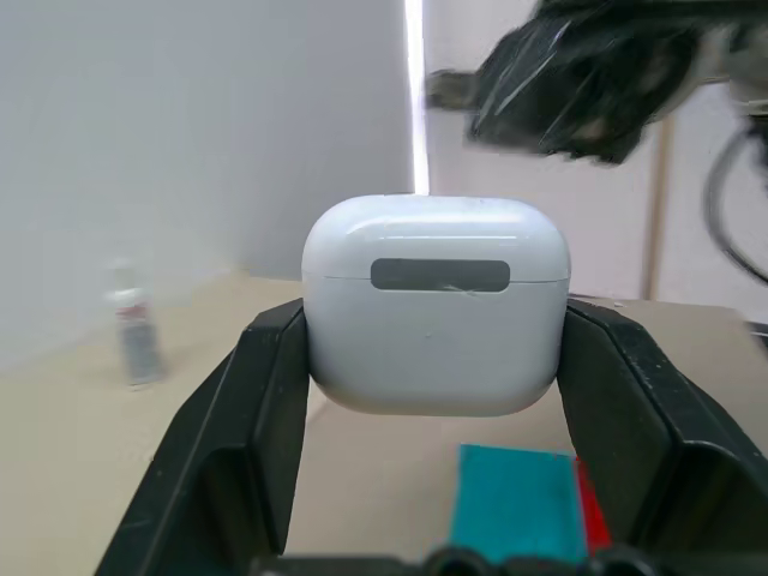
For the white case, the width is 4.7 centimetres.
